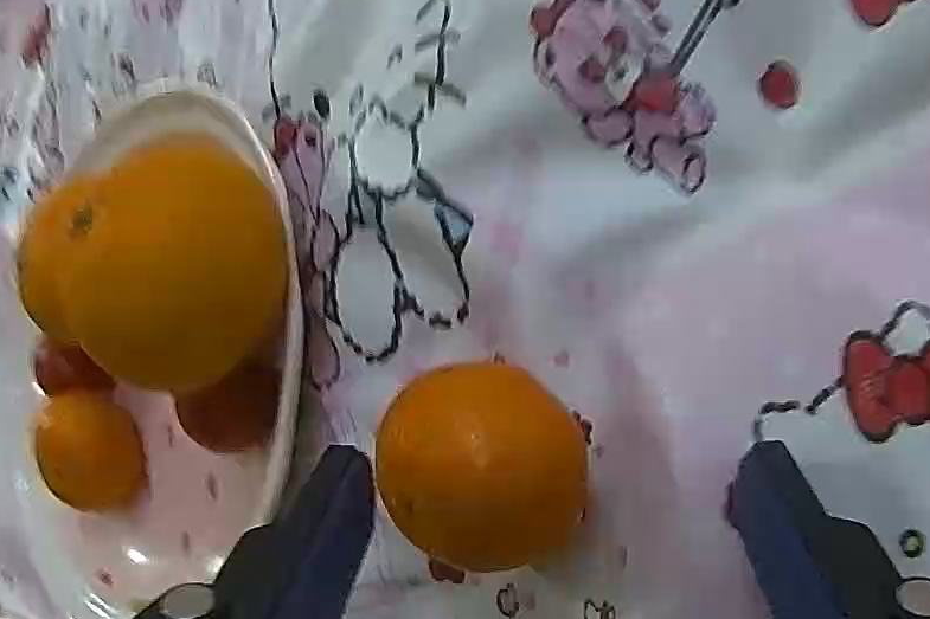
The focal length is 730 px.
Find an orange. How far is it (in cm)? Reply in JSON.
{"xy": [476, 455], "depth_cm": 12.8}
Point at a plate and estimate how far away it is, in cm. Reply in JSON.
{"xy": [101, 567], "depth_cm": 21.7}
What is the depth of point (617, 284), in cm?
15.2
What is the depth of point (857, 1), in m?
0.13
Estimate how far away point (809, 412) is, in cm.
12.2
